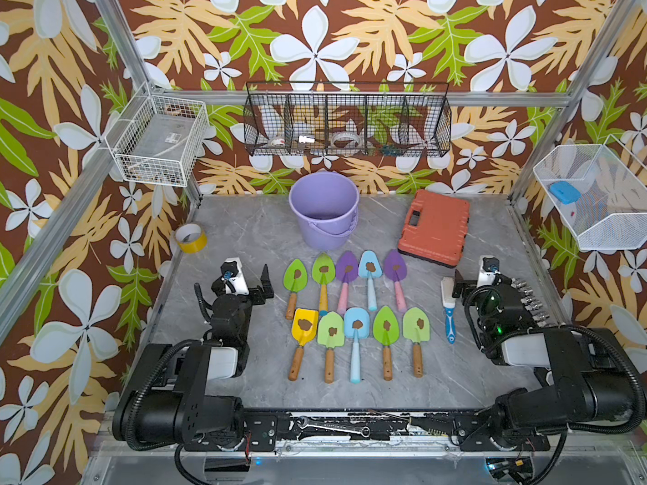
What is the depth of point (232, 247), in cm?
109.0
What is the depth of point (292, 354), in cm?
87.0
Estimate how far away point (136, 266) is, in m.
0.91
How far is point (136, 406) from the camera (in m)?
0.42
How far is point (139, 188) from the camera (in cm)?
91.1
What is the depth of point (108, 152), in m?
0.74
